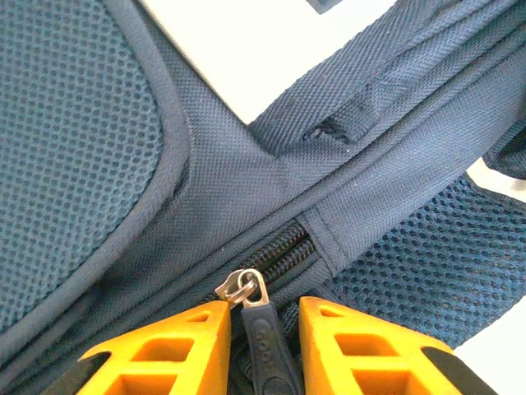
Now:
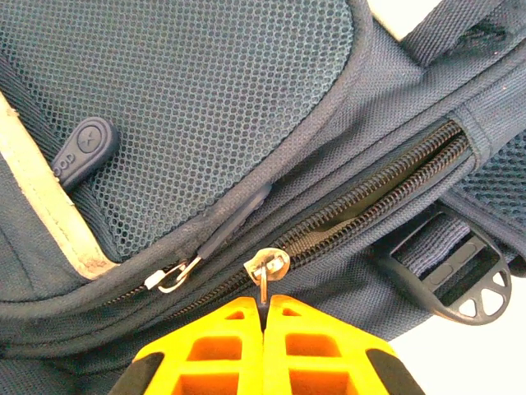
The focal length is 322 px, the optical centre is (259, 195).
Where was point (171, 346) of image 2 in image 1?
on the gripper
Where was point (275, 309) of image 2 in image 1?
on the gripper
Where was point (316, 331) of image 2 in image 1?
on the gripper
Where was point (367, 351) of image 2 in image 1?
on the gripper
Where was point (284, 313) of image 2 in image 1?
on the gripper
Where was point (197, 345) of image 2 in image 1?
on the gripper
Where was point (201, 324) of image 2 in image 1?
on the gripper
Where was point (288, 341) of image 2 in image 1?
on the gripper
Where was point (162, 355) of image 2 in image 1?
on the gripper
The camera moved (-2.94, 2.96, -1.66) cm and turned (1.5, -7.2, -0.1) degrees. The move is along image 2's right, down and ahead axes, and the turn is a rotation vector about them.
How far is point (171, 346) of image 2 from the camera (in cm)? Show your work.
In image 1: it moves with the camera, so can't triangulate
Estimated depth: about 6.6 cm
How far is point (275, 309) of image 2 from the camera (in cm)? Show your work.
In image 1: it moves with the camera, so can't triangulate
Estimated depth: about 8.2 cm
